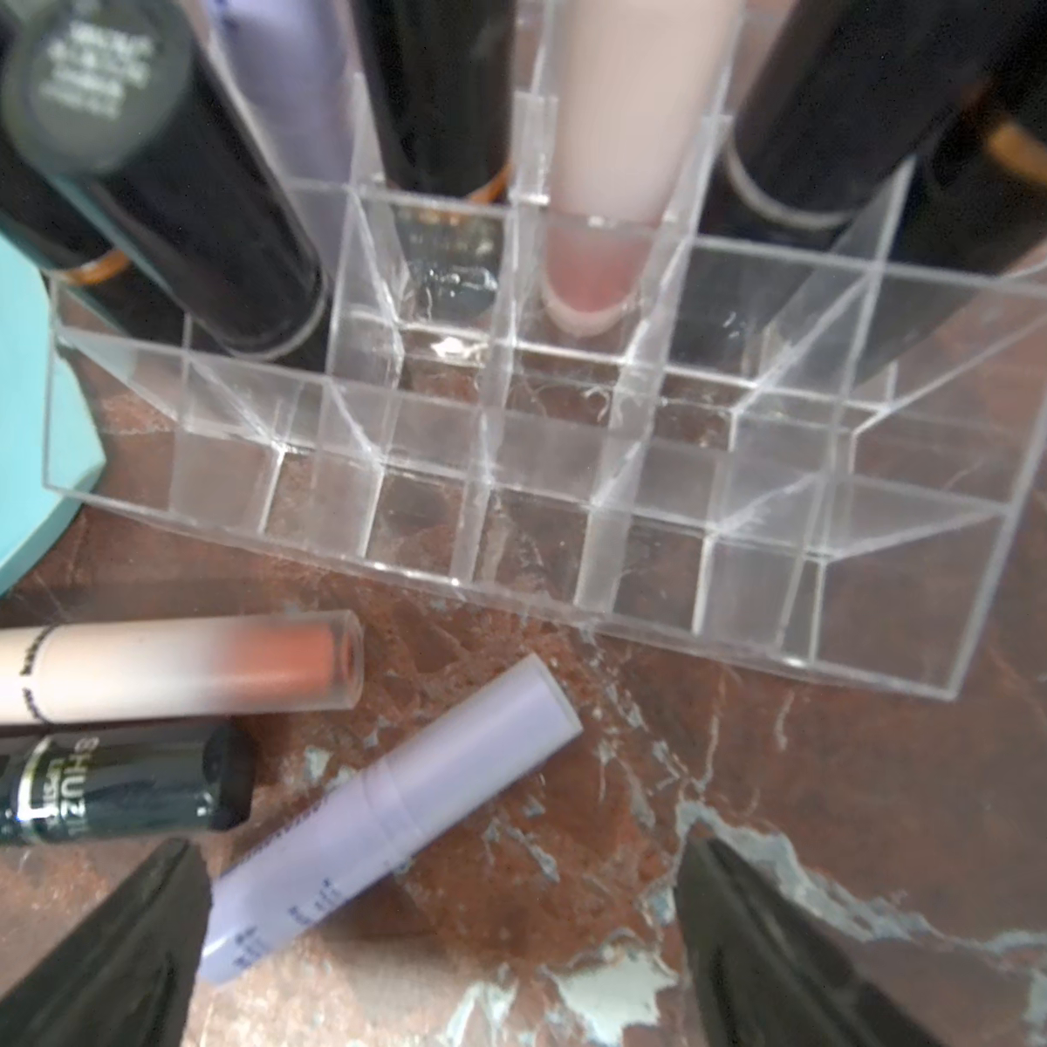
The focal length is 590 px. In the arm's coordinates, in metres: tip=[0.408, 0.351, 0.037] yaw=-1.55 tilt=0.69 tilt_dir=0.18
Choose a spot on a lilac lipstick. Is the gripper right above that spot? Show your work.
Lilac lipstick: at (392, 808)
Where the gripper would land: (452, 837)
Error right in the image ≈ -0.011 m
Error up in the image ≈ 0.005 m
Image right, in the arm's axes = (cos(yaw), sin(yaw)) = (cos(-1.55), sin(-1.55)) = (0.021, -1.000)
Image up, in the arm's axes = (-sin(yaw), cos(yaw)) = (1.000, 0.021)
Move = error right × image right + error up × image up = -0.011 × (0.021, -1.000) + 0.005 × (1.000, 0.021) = (0.005, 0.011) m
Goal = tip + move = (0.408, 0.351) + (0.005, 0.011) = (0.413, 0.362) m
Length of the move = √(0.005² + 0.011²) = 0.012 m
Lined up (within 0.02 m)? 0.012 < 0.02, so yes
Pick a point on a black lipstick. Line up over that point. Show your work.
Black lipstick: at (47, 792)
Where the gripper would land: (452, 837)
Error right in the image ≈ -0.075 m
Error up in the image ≈ 0.007 m
Image right, in the arm's axes = (cos(yaw), sin(yaw)) = (cos(-1.55), sin(-1.55)) = (0.021, -1.000)
Image up, in the arm's axes = (-sin(yaw), cos(yaw)) = (1.000, 0.021)
Move = error right × image right + error up × image up = -0.075 × (0.021, -1.000) + 0.007 × (1.000, 0.021) = (0.005, 0.075) m
Goal = tip + move = (0.408, 0.351) + (0.005, 0.075) = (0.413, 0.426) m
Length of the move = √(0.005² + 0.075²) = 0.075 m
Lined up before the move (within 0.02 m)? 0.075 ≥ 0.02, so no
